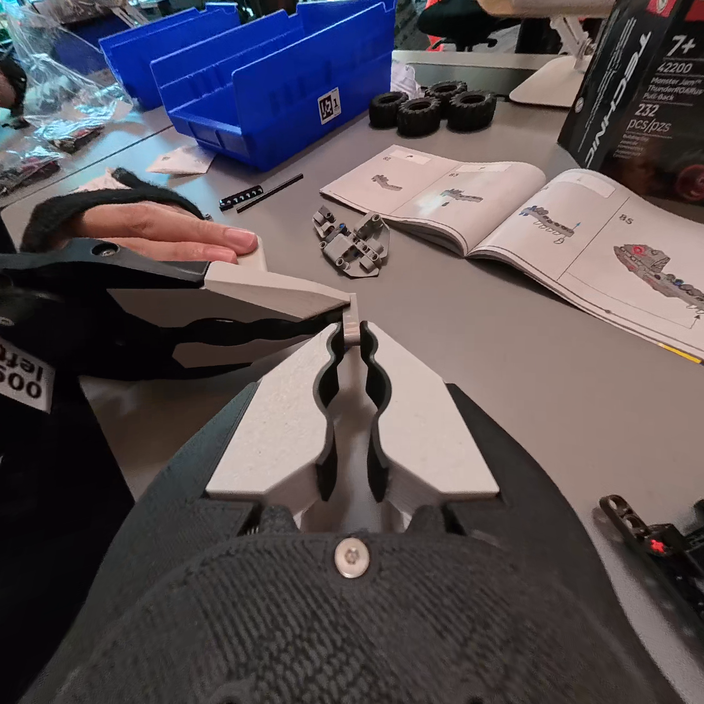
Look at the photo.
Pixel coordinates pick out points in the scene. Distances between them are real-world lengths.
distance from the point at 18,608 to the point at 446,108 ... 567 mm
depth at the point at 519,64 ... 462 mm
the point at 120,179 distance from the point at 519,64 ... 597 mm
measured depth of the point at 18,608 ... 122 mm
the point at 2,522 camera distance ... 111 mm
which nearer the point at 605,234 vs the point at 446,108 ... The point at 605,234
